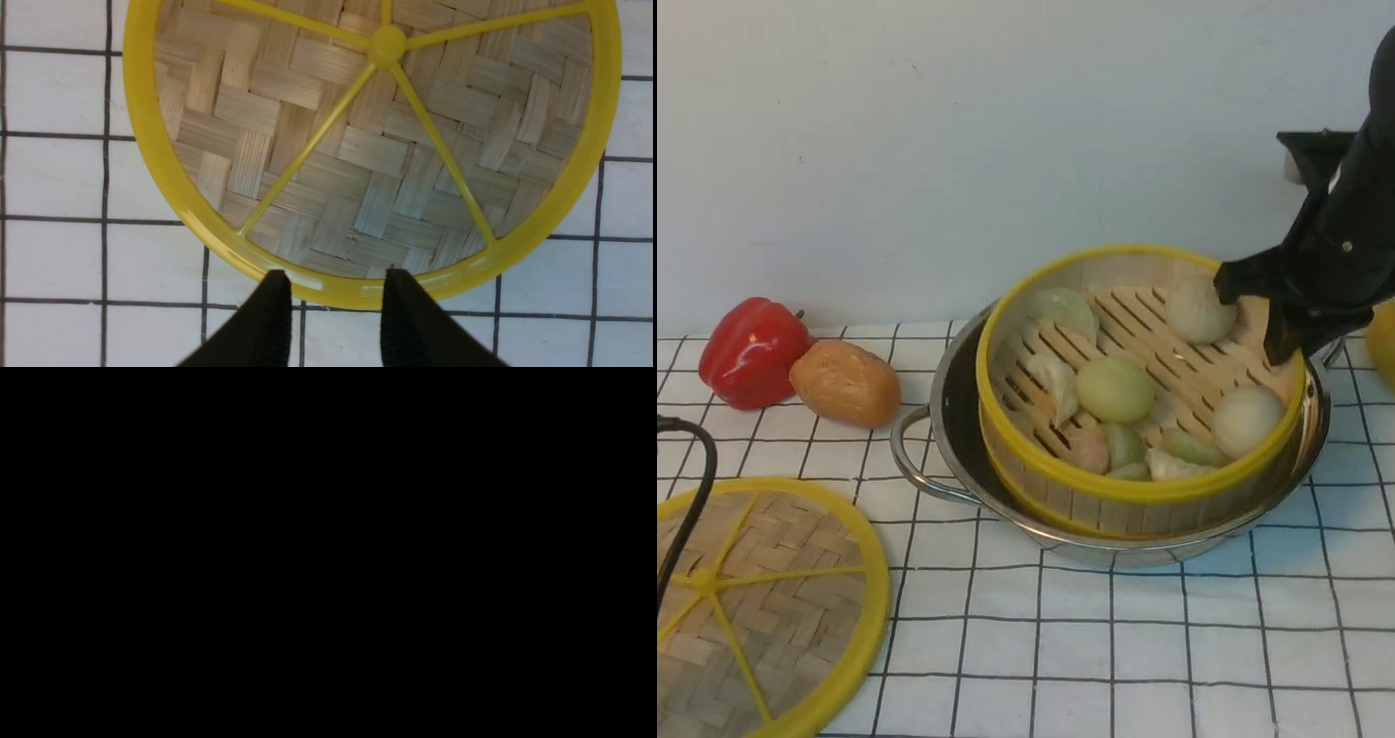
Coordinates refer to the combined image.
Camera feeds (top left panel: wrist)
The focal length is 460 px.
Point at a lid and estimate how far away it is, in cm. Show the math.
Position in the image: (377, 142)
Opposite edges: (143, 153), (600, 153)
Span in the image = 600 − 143 = 457 px
True span ≈ 20.4 cm
Depth = focal length × true span ÷ span in the image = 460 × 20.4 ÷ 457 = 20.5 cm
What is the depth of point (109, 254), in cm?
22.0
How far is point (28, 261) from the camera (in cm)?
21.9
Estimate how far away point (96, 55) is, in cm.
21.6
